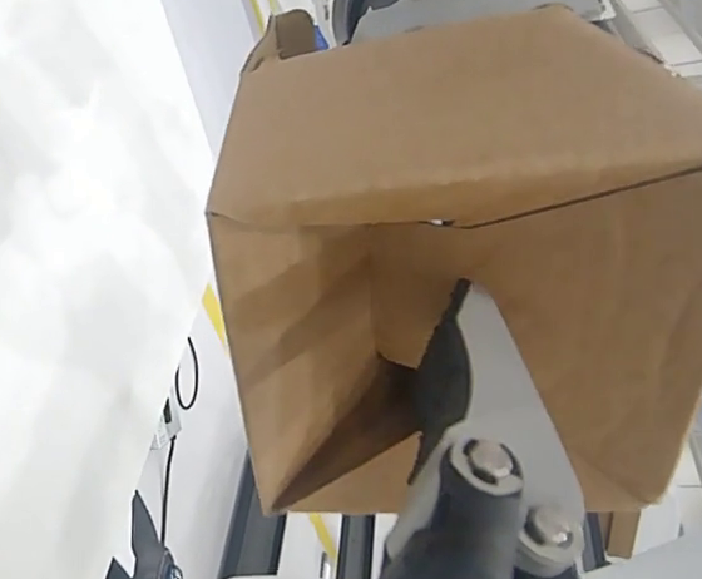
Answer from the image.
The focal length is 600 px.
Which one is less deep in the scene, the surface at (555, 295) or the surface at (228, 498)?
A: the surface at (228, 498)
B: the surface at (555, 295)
B
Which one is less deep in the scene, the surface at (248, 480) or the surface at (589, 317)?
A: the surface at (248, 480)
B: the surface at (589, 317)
B
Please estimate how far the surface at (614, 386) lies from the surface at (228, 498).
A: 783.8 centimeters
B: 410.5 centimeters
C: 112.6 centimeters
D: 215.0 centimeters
D
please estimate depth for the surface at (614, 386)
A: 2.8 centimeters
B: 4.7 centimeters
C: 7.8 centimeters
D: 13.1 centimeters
D
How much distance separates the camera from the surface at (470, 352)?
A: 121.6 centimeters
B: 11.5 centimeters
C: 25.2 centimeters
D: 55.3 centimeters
B
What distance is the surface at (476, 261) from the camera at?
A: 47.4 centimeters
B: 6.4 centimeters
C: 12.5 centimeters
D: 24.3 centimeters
C
